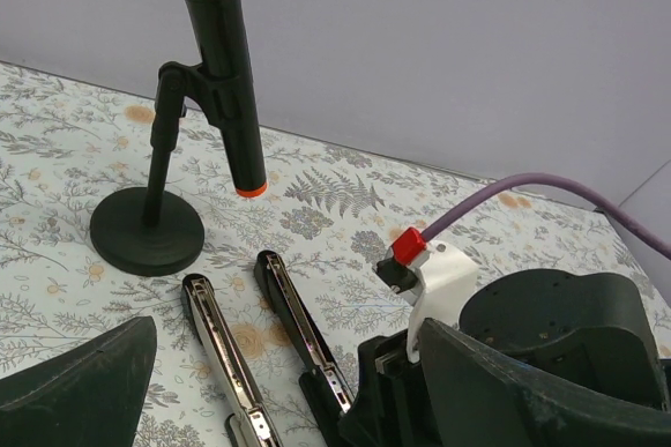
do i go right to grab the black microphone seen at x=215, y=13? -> No.
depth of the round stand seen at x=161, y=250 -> 0.45 m.
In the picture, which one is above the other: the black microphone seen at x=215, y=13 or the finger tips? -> The black microphone seen at x=215, y=13.
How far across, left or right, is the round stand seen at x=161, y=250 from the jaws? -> Left: 0.13 m.
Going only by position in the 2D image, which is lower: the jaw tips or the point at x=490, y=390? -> The point at x=490, y=390.
